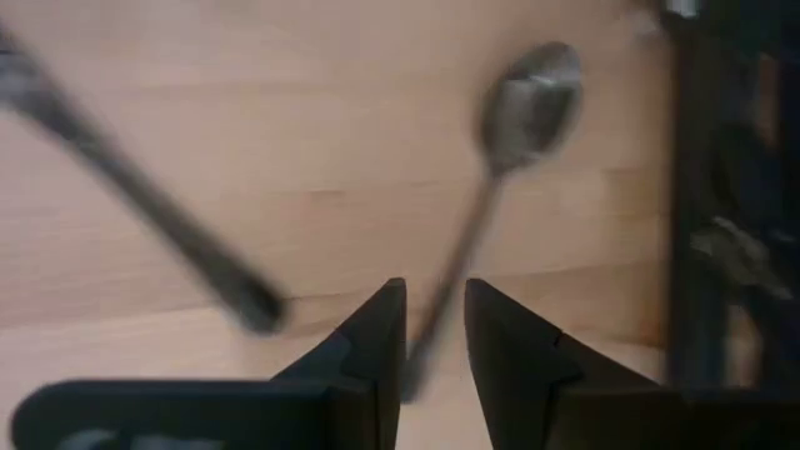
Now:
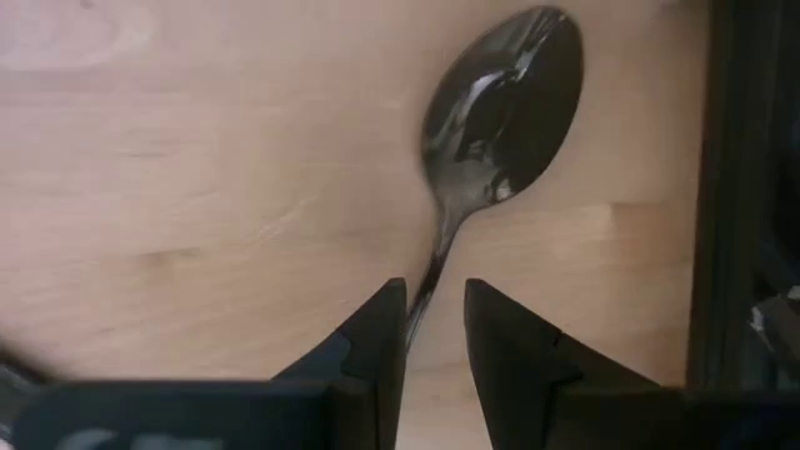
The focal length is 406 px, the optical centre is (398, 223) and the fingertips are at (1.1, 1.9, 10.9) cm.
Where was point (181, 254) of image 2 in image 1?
[331, 193]
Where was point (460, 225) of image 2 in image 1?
[504, 181]
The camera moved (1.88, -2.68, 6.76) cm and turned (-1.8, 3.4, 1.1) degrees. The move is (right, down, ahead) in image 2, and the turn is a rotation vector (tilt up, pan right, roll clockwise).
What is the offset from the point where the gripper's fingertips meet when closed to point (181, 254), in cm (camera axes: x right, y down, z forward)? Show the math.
Same point in image 1: (331, 193)
Lens distortion: small
Corrected for the turn = (331, 193) rotated by (1.8, -3.4, -1.1) degrees = (305, 181)
Shift in x = 305 - 181 = 124 px
Pixels from centre = 305 - 398 = -93 px
Depth = (focal length · move right - pixels from centre · move ahead) / shift = (406 · 1.88 - (-93) · 6.76) / 124 = (763.28 - (-628.68)) / 124 = 1391.96 / 124 = 11.2 cm
Right of the camera = (x - centre x) · depth / focal length = (181 - 398) · 11.2 / 406 = -6.0 cm
Down from the camera = (y - centre y) · depth / focal length = (254 - 223) · 11.2 / 406 = 0.9 cm
From the fingertips = (right, down, depth) - fingertips = (-6.0, 0.9, 11.2) - (1.1, 1.9, 10.9) = (-7.1, -1.0, 0.3) cm
Between the fingers? no
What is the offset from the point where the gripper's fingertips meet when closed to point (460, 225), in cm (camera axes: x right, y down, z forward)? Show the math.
Same point in image 1: (504, 181)
Lens distortion: small
Corrected for the turn = (504, 181) rotated by (1.8, -3.4, -1.1) degrees = (478, 167)
Shift in y = 167 - 225 = -58 px
Pixels from centre = 167 - 223 = -56 px
Depth = (focal length · move down - pixels from centre · move ahead) / shift = (406 · (-2.68) - (-56) · 6.76) / (-58) = (-1088.08 - (-378.56)) / (-58) = -709.52 / (-58) = 12.2 cm
Right of the camera = (x - centre x) · depth / focal length = (460 - 398) · 12.2 / 406 = 1.9 cm
Down from the camera = (y - centre y) · depth / focal length = (225 - 223) · 12.2 / 406 = 0.1 cm
From the fingertips = (right, down, depth) - fingertips = (1.9, 0.1, 12.2) - (1.1, 1.9, 10.9) = (0.8, -1.8, 1.3) cm
Between the fingers? no
